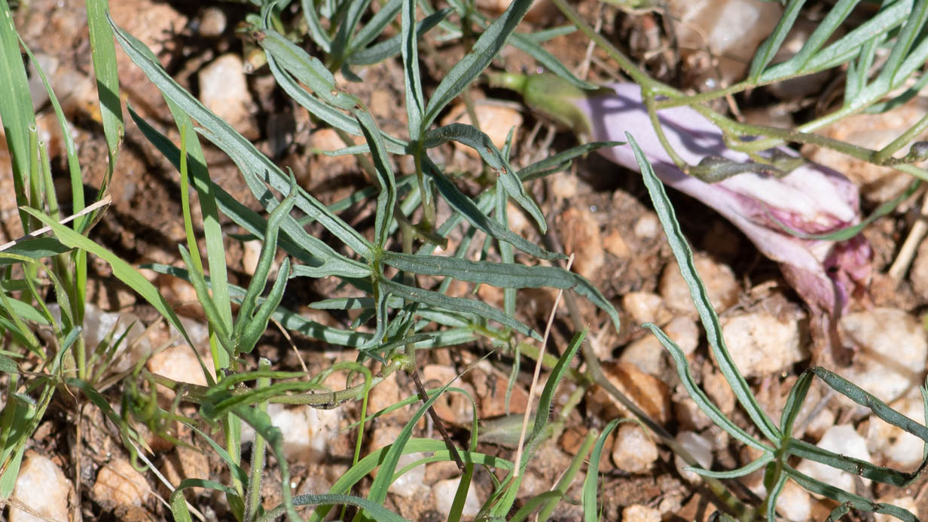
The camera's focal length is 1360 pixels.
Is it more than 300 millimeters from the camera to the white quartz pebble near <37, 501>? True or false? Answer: False
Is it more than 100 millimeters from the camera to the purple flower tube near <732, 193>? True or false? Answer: True
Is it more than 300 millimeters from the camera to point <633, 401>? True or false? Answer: False
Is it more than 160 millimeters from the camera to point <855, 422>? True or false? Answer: True
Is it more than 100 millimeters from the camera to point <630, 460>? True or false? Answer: True
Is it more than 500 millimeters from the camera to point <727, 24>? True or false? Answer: False
